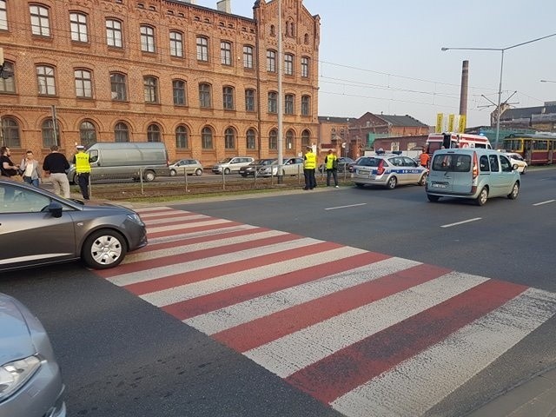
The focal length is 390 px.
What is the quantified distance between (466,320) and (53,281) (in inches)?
207

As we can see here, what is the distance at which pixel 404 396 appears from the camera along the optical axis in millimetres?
2855

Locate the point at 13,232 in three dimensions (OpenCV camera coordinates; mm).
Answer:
(-3476, 314, 5102)

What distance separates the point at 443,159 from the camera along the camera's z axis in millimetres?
13047

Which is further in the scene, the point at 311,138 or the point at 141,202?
the point at 311,138

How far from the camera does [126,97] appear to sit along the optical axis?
32469 mm

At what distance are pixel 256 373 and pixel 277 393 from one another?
306 mm

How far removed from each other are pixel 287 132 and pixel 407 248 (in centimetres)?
3744

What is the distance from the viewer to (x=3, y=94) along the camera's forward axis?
2698 centimetres

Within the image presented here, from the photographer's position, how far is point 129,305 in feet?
14.8

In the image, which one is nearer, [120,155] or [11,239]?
[11,239]

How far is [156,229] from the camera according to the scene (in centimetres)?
891

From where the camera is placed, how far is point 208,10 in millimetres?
35906

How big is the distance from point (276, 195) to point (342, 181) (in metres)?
7.63

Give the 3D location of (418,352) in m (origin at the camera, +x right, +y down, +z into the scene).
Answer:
(1.25, 1.29, 3.47)

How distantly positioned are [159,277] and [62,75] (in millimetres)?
30047

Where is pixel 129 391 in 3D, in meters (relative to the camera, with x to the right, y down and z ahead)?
(-1.12, 1.37, 2.92)

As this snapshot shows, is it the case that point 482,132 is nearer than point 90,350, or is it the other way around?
point 90,350

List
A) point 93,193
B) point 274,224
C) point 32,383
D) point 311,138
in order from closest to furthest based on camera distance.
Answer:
point 32,383
point 274,224
point 93,193
point 311,138

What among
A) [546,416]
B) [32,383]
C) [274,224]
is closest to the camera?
[32,383]

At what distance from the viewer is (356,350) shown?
3498 mm

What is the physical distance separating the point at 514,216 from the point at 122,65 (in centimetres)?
3116

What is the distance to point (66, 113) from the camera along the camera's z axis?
29.4 m
